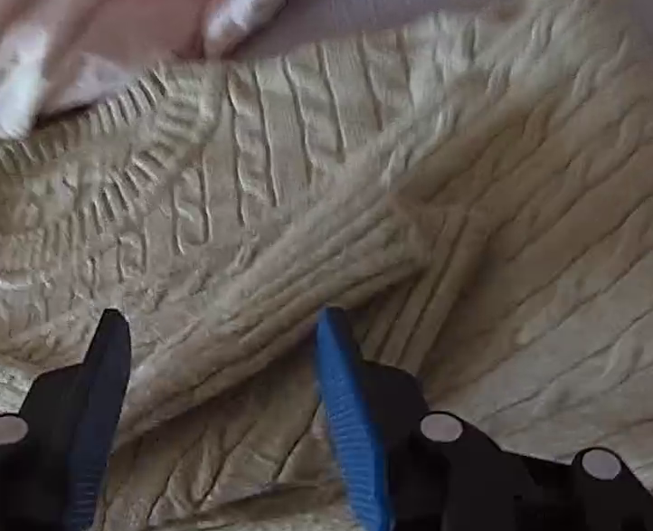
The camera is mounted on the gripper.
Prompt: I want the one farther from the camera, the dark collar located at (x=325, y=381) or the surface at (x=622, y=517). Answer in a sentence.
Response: I can't answer that: there isn't a dark collar in the photo.

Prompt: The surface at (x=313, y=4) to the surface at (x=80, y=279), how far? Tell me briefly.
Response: Approximately 6.2 inches.

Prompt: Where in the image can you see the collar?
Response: (x=135, y=142)

